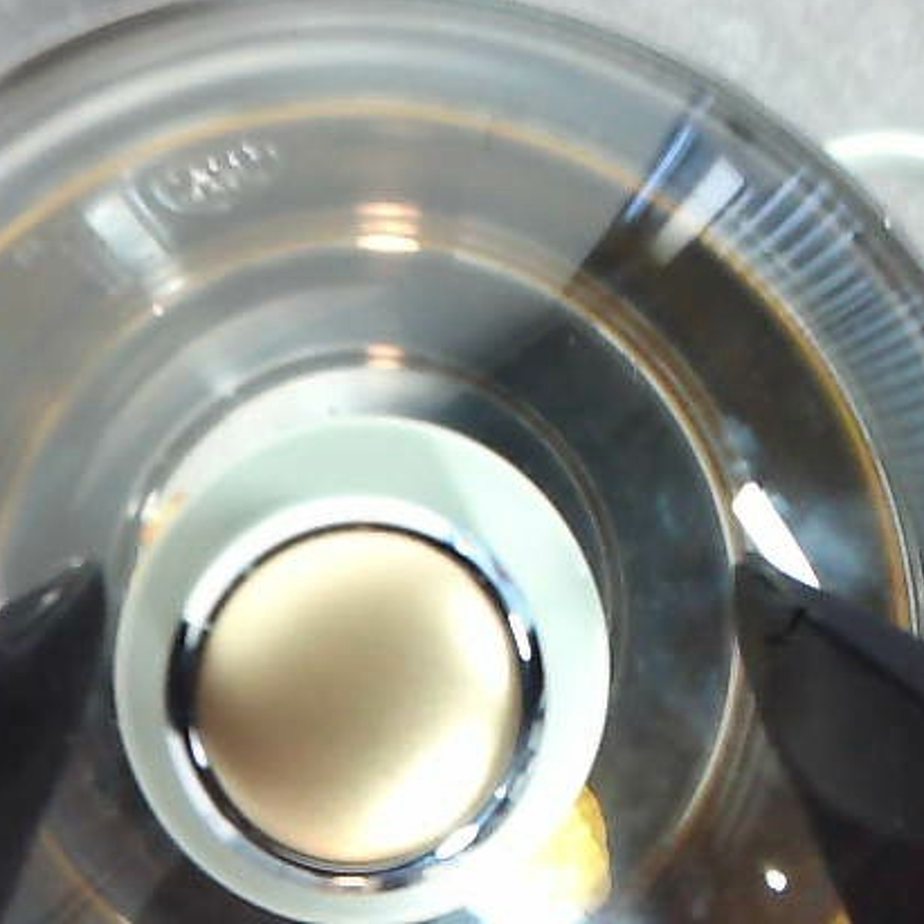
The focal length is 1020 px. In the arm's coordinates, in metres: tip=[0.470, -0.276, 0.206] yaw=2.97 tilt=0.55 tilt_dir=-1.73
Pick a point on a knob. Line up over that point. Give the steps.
Knob: pixel (354, 689)
Spot straight below the gripper: (420, 592)
Offset right in the picture ≈ -0.009 m
Offset up in the picture ≈ -0.012 m
Picture right, in the arm's axes = (cos(yaw), sin(yaw)) = (cos(2.97), sin(2.97)) = (-0.985, 0.171)
Picture up, in the arm's axes = (-sin(yaw), cos(yaw)) = (-0.171, -0.985)
Move = offset right × picture right + offset up × picture up = -0.009 × (-0.985, 0.171) + (-0.012) × (-0.171, -0.985) = (0.011, 0.010) m
New position = tip + move = (0.470, -0.276) + (0.011, 0.010) = (0.481, -0.266) m
Length of the move = √(0.011² + 0.010²) = 0.015 m
Lined up before moving (within 0.02 m)? 0.015 < 0.02, so yes
